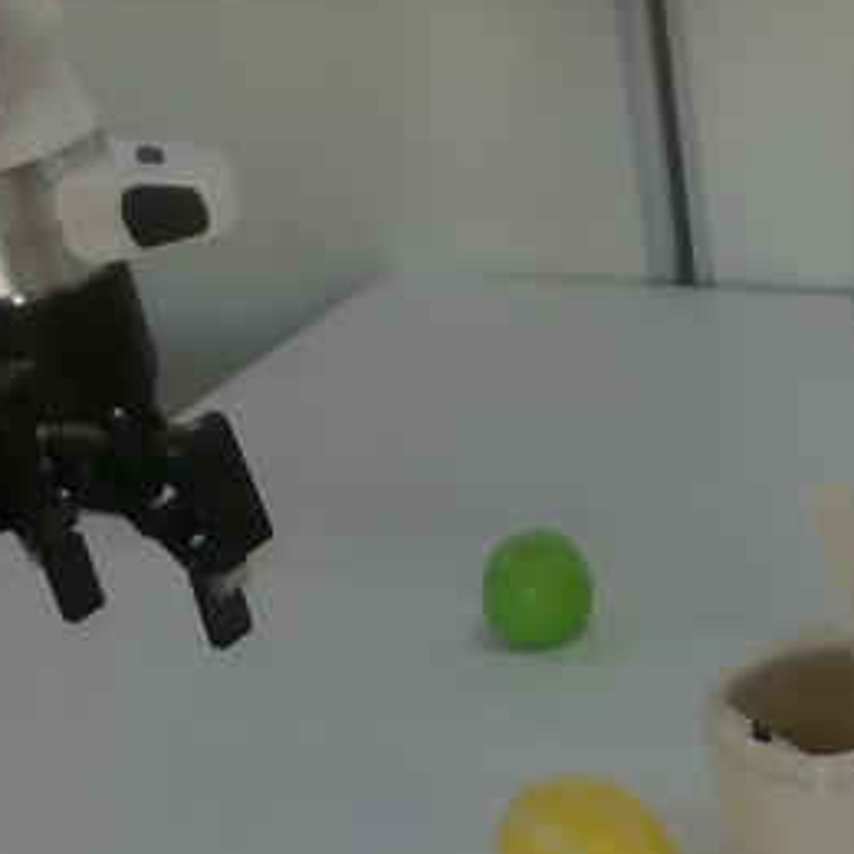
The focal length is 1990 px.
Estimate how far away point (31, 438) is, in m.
0.85
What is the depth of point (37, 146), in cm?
74.9
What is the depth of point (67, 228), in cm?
76.2
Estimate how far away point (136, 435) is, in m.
0.81
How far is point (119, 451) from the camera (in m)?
0.82
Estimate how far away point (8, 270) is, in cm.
76.1
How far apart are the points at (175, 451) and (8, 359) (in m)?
0.07
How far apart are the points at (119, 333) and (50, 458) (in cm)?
7.0
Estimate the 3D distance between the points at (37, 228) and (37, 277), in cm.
1.9
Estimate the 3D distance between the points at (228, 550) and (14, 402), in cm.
10.2
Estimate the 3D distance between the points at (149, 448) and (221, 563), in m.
0.06
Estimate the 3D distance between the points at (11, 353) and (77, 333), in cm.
2.7
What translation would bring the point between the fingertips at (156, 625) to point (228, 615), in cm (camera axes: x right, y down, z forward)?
4.1, -0.2, -4.1
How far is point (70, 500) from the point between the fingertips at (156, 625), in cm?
6.9
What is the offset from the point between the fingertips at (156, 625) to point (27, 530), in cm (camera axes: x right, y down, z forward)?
-5.4, -4.2, -1.0
